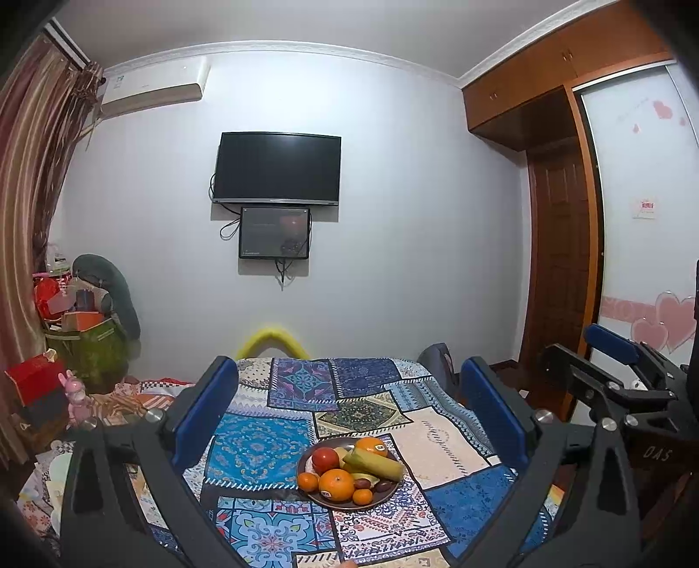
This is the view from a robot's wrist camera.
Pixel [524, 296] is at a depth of 6.7ft.
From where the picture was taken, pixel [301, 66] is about 4.6ft away.
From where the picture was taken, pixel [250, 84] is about 4.4ft away.
